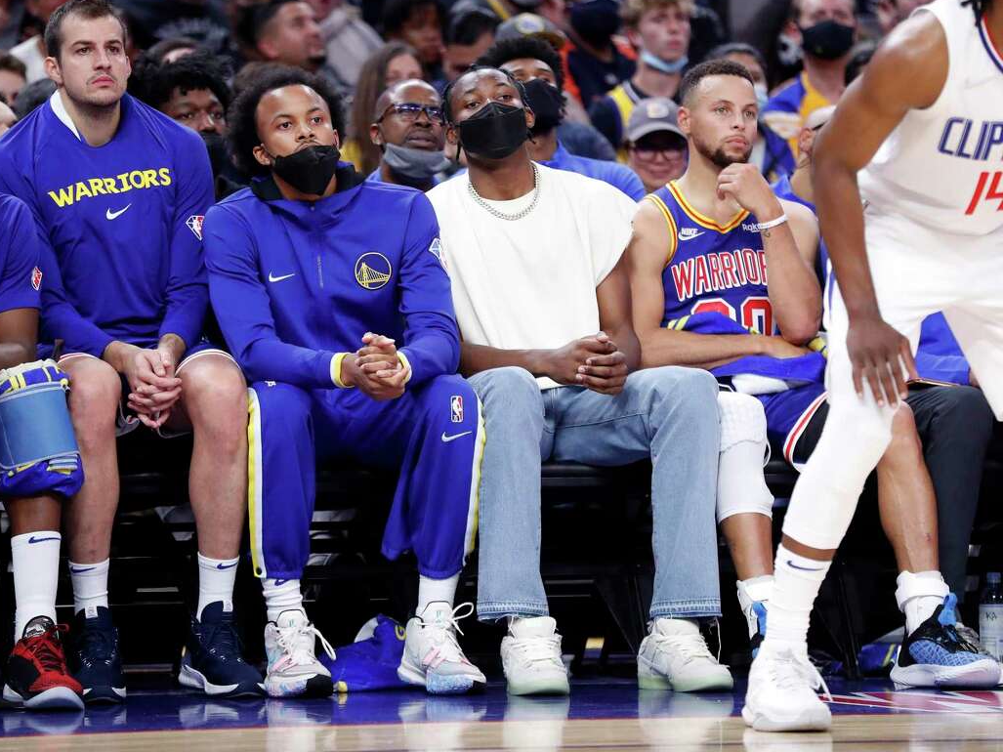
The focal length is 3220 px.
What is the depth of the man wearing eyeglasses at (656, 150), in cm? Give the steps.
Endpoints: (653, 97), (653, 191)
Actual size ≈ 38.5 cm
Size in pixels = 191 - 97 = 94 px
Depth = focal length × actual size / size in pixels = 3220 × 38.5 / 94 = 1318.8 cm
